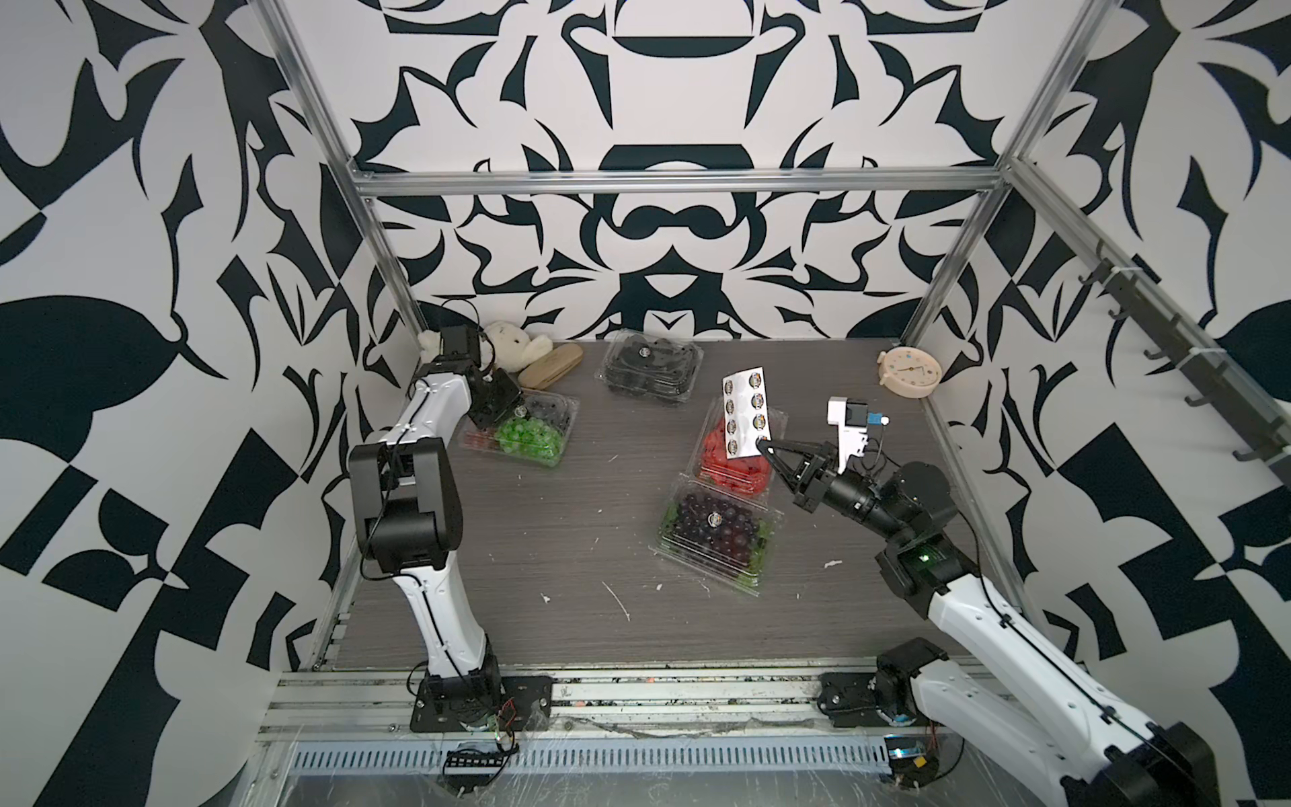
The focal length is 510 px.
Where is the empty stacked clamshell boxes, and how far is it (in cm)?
(638, 359), 109.0 cm
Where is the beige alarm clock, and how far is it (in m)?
(904, 371), 1.140 m
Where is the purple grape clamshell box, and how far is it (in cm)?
(729, 539), 84.2 cm
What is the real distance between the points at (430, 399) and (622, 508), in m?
0.444
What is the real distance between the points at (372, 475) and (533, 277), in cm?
70.1
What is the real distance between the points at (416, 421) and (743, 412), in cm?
41.8
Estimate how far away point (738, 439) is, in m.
0.713
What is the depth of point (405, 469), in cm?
55.7
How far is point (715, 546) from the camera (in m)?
0.846
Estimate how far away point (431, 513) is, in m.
0.527
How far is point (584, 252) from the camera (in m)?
1.088
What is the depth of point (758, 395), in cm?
69.9
